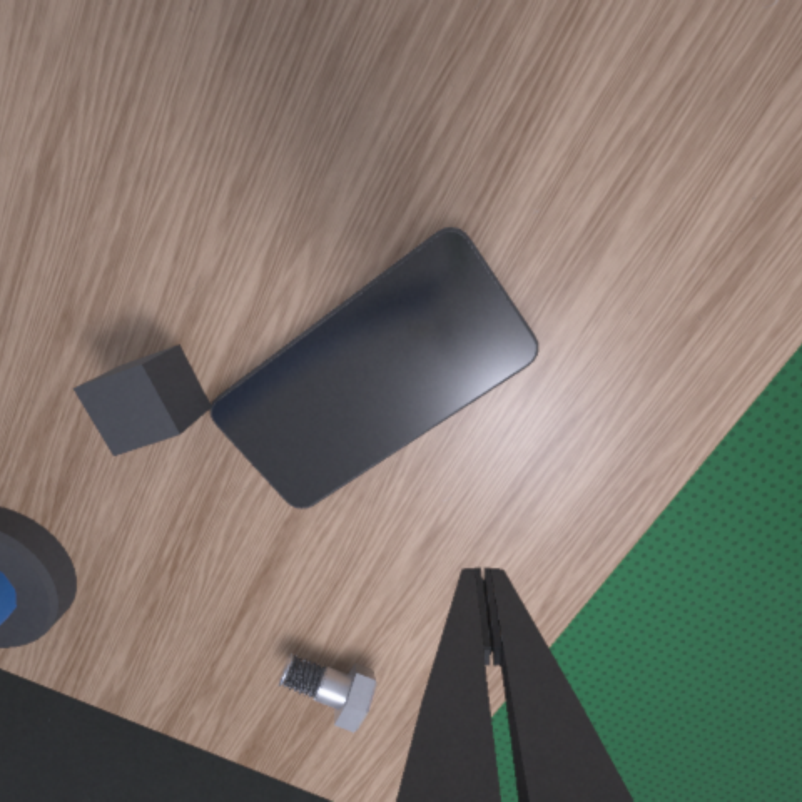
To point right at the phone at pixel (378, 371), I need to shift 44 millimetres to the left and 36 millimetres up.
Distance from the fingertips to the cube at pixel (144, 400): 174 millimetres.
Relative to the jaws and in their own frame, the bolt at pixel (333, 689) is 76 millimetres to the left, 158 millimetres down and 105 millimetres forward.
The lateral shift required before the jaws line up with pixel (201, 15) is 113 millimetres to the left.
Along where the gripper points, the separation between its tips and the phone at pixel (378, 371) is 112 millimetres.
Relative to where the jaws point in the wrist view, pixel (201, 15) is 188 millimetres up.
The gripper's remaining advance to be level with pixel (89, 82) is 118 millimetres.
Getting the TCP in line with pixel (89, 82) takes 166 millimetres to the left and 164 millimetres up.
